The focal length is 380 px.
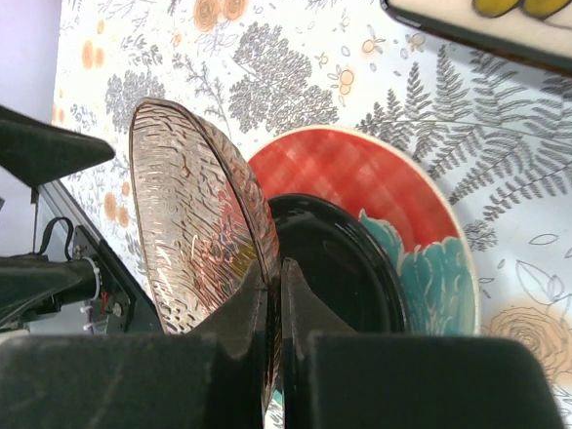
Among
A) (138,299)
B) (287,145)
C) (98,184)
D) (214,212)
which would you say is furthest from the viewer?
(98,184)

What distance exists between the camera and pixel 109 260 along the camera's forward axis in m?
0.54

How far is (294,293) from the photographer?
0.342 feet

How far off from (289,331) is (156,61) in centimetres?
42.0

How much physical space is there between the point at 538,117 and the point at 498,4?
0.06m

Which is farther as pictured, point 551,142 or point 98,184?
point 98,184

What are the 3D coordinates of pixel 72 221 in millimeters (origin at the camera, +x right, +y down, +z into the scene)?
(-358, 12, 634)

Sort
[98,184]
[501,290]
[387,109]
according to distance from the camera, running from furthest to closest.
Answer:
[98,184]
[387,109]
[501,290]

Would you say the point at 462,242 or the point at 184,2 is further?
the point at 184,2

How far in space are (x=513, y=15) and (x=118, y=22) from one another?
0.46 metres

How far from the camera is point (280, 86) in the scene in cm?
30.6

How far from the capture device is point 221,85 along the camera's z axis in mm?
353

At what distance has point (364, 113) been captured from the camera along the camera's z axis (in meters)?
0.26

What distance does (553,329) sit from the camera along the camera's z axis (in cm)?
19.7

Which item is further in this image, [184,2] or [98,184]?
[98,184]

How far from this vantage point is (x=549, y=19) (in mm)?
152

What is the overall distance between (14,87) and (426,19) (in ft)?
2.29

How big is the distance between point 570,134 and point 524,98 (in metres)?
0.03

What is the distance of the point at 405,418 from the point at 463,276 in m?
0.19

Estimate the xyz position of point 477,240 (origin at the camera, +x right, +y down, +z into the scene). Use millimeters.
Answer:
(109, 15, 219)

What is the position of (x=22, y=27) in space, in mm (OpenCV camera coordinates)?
(-416, -296, 596)

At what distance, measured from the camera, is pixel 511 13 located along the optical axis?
0.16 m

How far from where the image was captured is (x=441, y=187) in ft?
0.75
